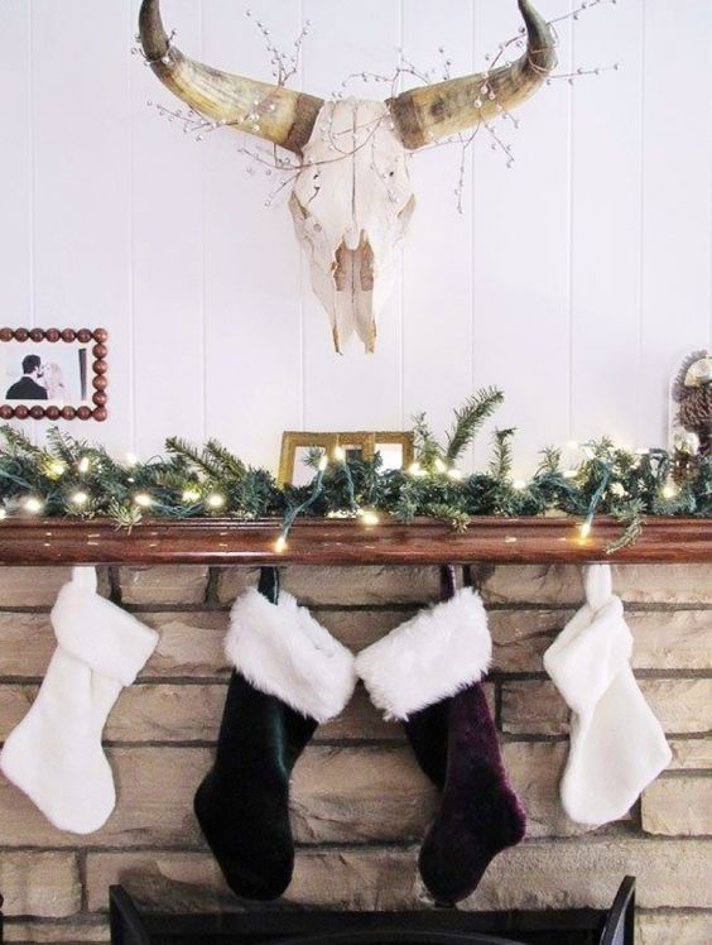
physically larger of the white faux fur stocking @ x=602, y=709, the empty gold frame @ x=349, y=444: The white faux fur stocking
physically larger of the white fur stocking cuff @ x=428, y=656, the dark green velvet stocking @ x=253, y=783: The dark green velvet stocking
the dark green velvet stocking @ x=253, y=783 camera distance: 166 centimetres
